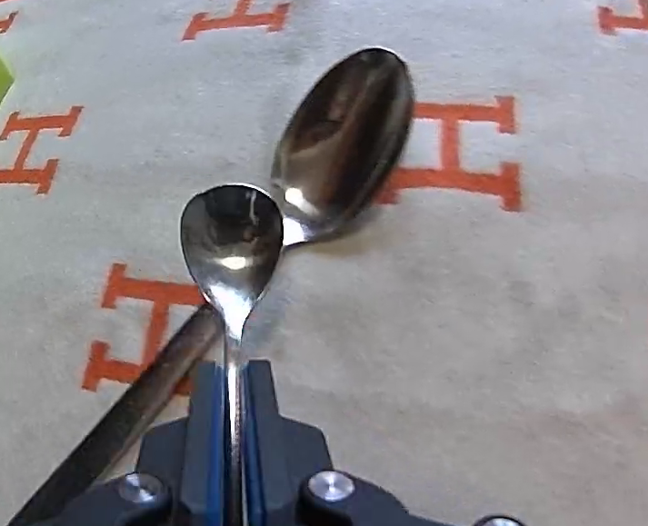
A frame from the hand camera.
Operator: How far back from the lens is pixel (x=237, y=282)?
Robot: about 5.4 inches
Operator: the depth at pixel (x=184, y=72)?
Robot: about 8.3 inches
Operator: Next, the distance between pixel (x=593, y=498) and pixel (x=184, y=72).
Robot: about 8.2 inches
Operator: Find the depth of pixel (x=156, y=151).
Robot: about 7.7 inches
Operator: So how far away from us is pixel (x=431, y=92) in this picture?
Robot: about 7.2 inches
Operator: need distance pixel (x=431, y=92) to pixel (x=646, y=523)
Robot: about 6.0 inches
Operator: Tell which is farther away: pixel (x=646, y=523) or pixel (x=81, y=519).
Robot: pixel (x=646, y=523)
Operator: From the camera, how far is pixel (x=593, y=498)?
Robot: about 4.9 inches
